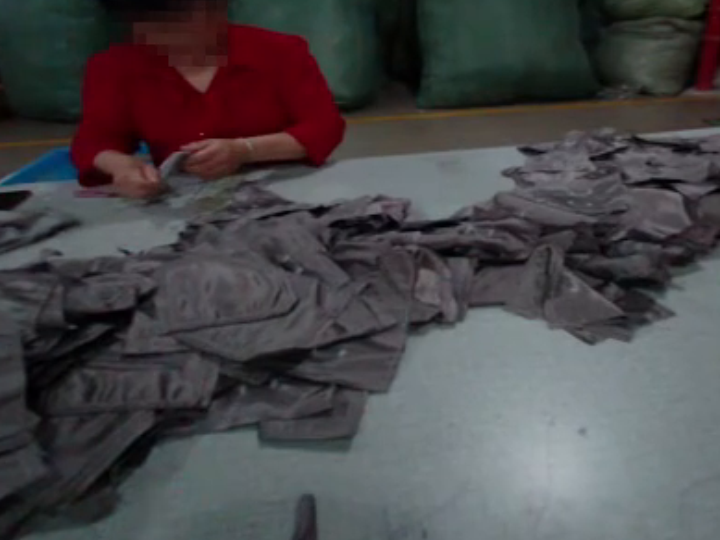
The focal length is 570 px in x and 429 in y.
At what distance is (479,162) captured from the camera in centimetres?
111.1

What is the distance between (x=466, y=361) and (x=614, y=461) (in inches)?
6.83

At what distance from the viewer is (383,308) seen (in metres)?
0.653

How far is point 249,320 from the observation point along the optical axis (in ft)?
2.086

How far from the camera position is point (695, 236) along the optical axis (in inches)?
27.37

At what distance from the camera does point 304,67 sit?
3.713ft

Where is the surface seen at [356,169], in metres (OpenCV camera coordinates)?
(-0.009, -0.269, 1.141)

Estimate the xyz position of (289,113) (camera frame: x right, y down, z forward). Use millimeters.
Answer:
(-147, -422, 1134)

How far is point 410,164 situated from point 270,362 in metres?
0.682

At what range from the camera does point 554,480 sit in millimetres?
470

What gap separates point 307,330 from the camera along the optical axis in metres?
0.631

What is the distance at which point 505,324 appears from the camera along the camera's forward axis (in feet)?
2.116

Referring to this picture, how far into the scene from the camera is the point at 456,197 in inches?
38.37

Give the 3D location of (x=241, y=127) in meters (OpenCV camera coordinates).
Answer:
(-0.248, -0.394, 1.182)
